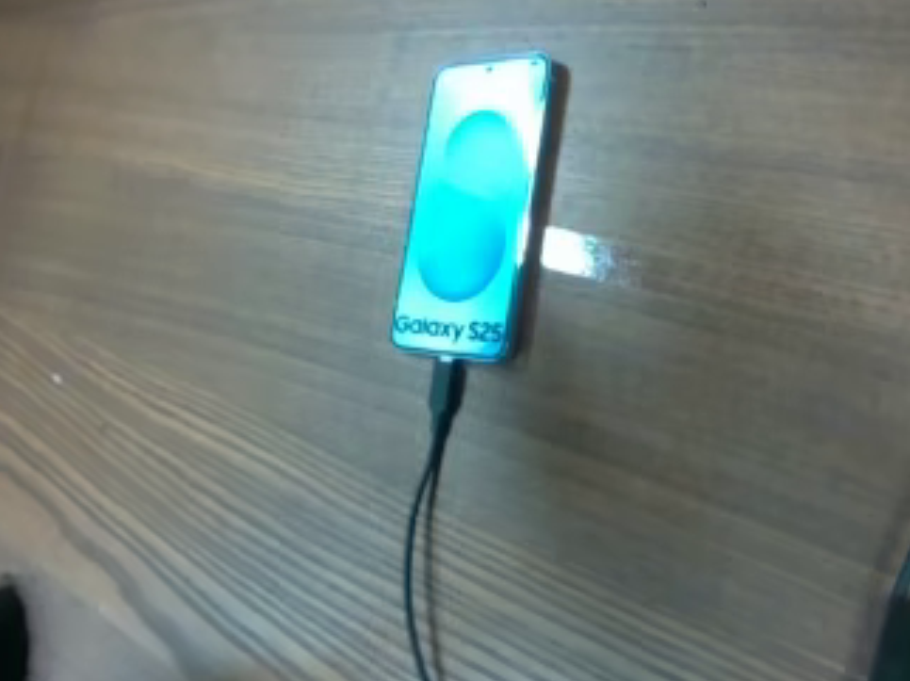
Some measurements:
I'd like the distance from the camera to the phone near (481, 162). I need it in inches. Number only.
17.1
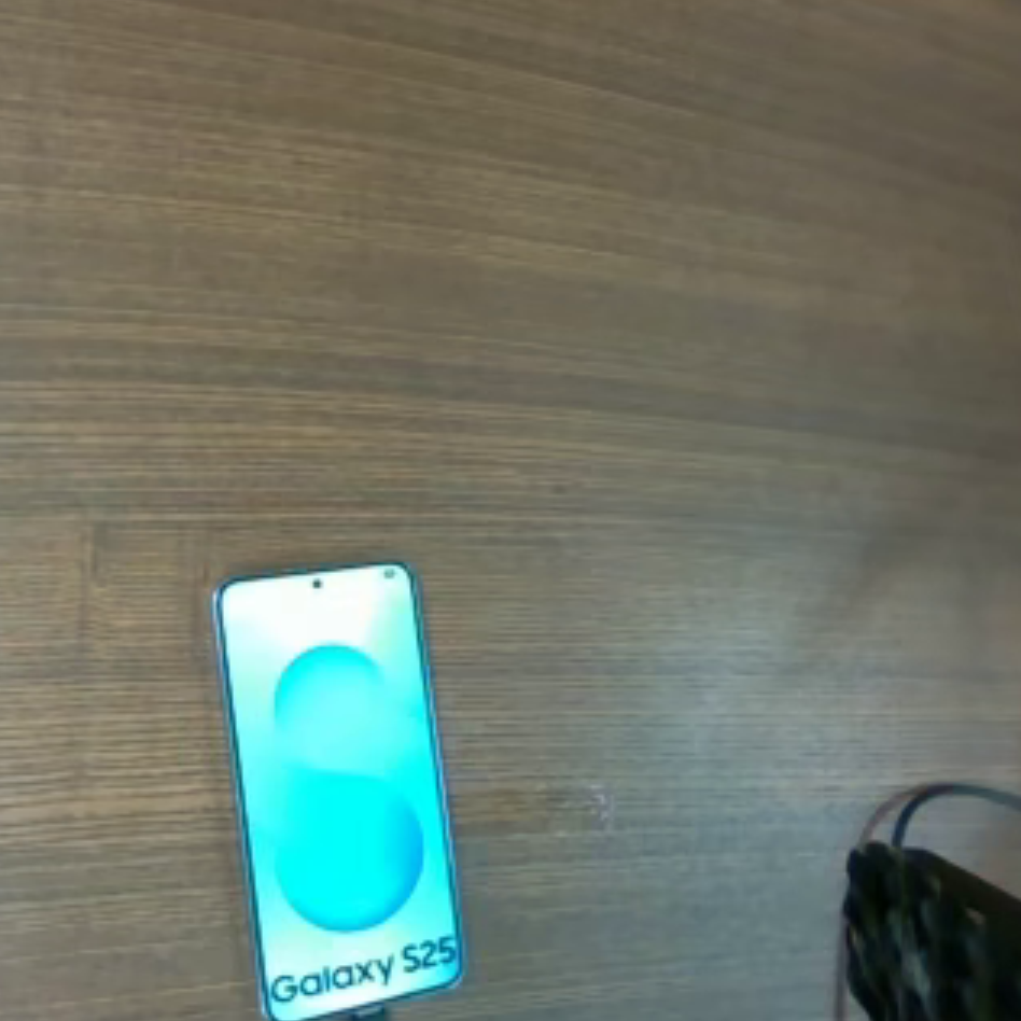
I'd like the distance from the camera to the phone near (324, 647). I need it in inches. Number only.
13.7
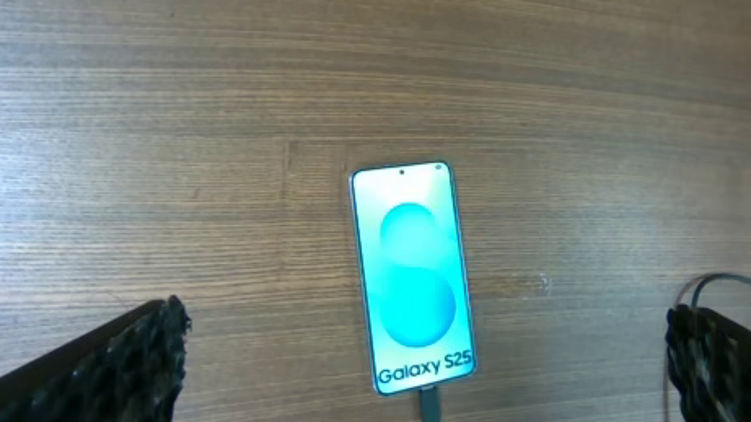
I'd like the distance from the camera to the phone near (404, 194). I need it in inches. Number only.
13.7
